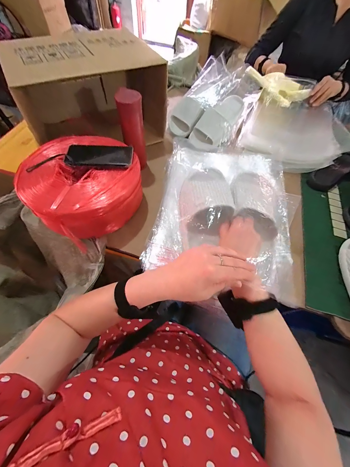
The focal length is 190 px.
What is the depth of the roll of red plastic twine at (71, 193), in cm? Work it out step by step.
Edge pixels: (40, 146), (121, 227)
True size across the view ≈ 31.5 cm
Apparent size = √((121 - 40)² + (227 - 146)²) = 115 px
Distance from the camera = focal length × true size / apparent size = 190 × 31.5 / 115 = 52.0 cm
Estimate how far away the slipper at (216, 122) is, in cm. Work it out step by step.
Edge pixels: (237, 95), (200, 148)
True size across the view ≈ 25.3 cm
Apparent size = √((237 - 200)² + (148 - 95)²) = 65 px
Distance from the camera = focal length × true size / apparent size = 190 × 25.3 / 65 = 74.0 cm
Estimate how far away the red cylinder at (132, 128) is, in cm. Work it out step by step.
Edge pixels: (125, 87), (142, 169)
True size across the view ≈ 24.9 cm
Apparent size = √((142 - 125)² + (169 - 87)²) = 84 px
Distance from the camera = focal length × true size / apparent size = 190 × 24.9 / 84 = 56.3 cm
